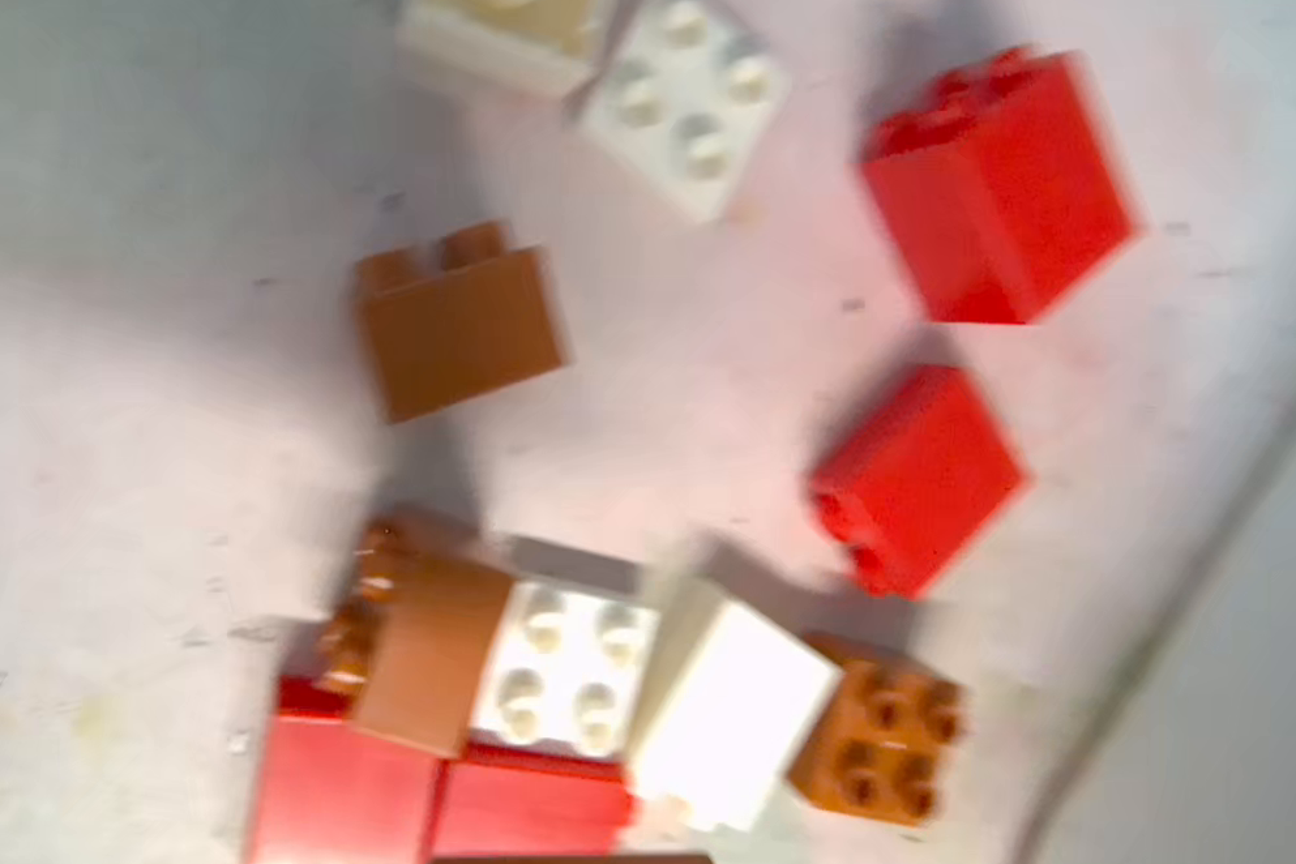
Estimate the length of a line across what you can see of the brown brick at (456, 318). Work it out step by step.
Real size ≈ 3.0 cm
Endpoints: (364, 345), (545, 292)
Apparent size = √((545 − 364)² + (345 − 292)²) = 189 px
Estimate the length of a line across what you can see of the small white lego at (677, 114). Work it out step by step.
Real size ≈ 3.4 cm
Endpoints: (643, 178), (730, 17)
Apparent size = √((730 − 643)² + (178 − 17)²) = 183 px
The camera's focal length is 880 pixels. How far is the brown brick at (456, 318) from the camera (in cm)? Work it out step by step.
Depth = focal length × real size / apparent size = 880 × 3.0 / 189 = 14.0 cm
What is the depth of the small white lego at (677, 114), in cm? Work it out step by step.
Depth = focal length × real size / apparent size = 880 × 3.4 / 183 = 16.3 cm
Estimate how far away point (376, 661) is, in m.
0.145
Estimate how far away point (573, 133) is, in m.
0.175
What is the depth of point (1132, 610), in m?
0.234
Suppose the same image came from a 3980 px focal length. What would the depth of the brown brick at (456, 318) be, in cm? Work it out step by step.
Depth = focal length × real size / apparent size = 3980 × 3.0 / 189 = 63.2 cm
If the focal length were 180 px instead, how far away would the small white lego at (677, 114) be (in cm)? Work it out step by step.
Depth = focal length × real size / apparent size = 180 × 3.4 / 183 = 3.3 cm
